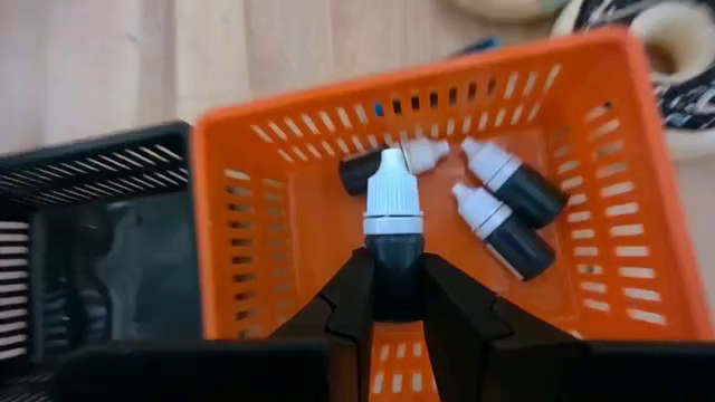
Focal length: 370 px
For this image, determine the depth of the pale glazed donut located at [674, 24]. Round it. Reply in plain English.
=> Seen from the camera, the pale glazed donut located at [674, 24] lies at a depth of 0.14 m.
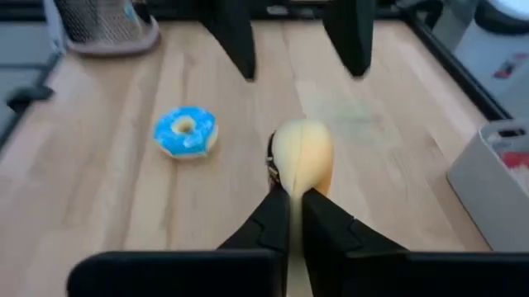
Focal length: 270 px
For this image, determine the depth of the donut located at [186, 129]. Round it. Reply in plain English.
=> Seen from the camera, the donut located at [186, 129] lies at a depth of 0.36 m.
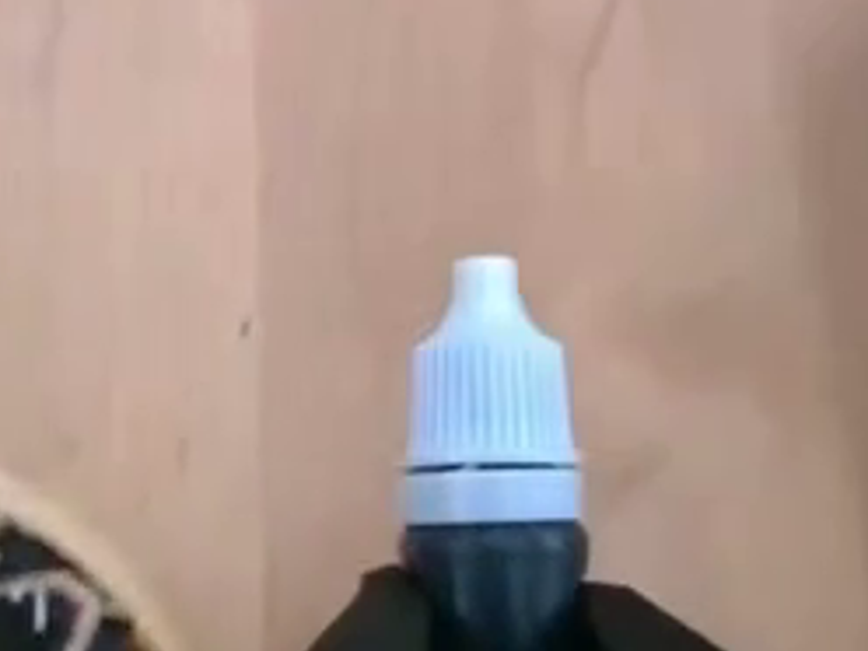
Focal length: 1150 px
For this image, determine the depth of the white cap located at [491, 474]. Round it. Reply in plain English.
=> Seen from the camera, the white cap located at [491, 474] lies at a depth of 0.10 m.
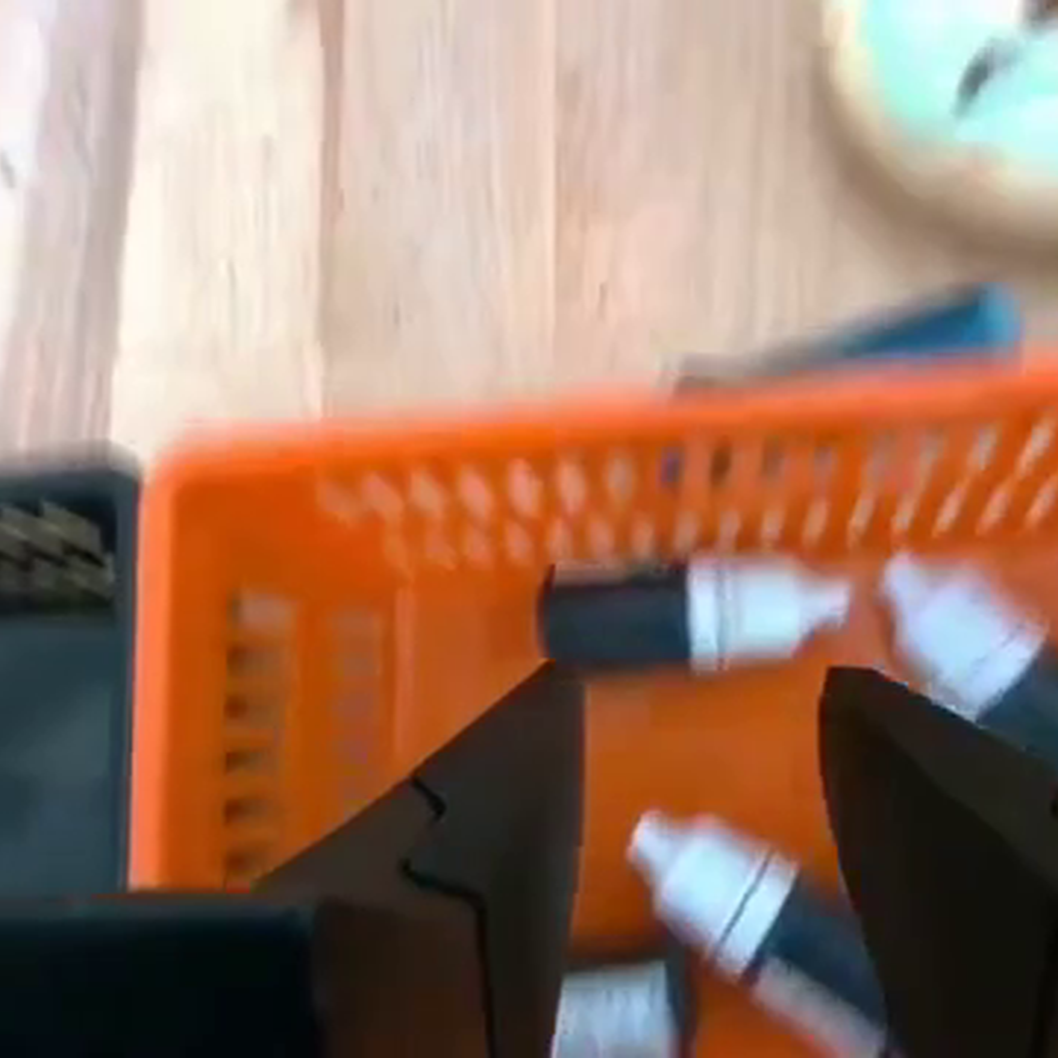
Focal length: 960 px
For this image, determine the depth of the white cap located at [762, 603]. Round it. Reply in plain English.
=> Seen from the camera, the white cap located at [762, 603] lies at a depth of 0.15 m.
